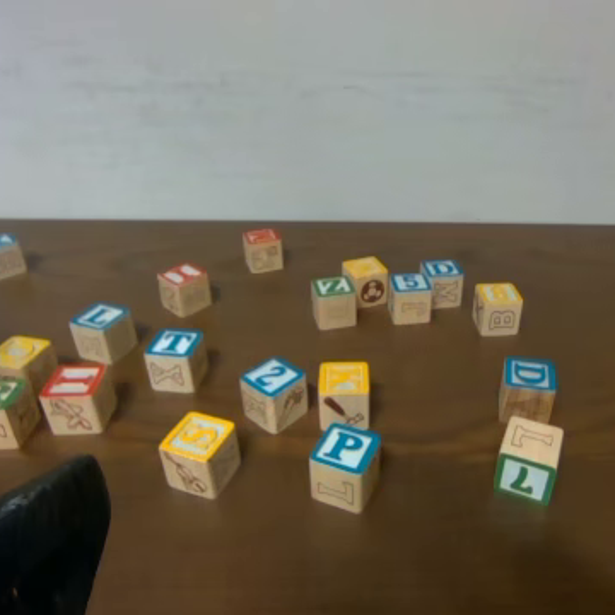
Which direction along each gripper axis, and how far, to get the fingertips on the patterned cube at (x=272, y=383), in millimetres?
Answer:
Move the gripper 66 millimetres left, 111 millimetres down and 212 millimetres forward.
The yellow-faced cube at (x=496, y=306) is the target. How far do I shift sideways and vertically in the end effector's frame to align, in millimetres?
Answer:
It's 87 millimetres right and 106 millimetres down.
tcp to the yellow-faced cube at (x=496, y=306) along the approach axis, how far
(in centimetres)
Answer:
Close to 31.5 centimetres.
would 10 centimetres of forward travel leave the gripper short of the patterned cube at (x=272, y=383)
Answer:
Yes
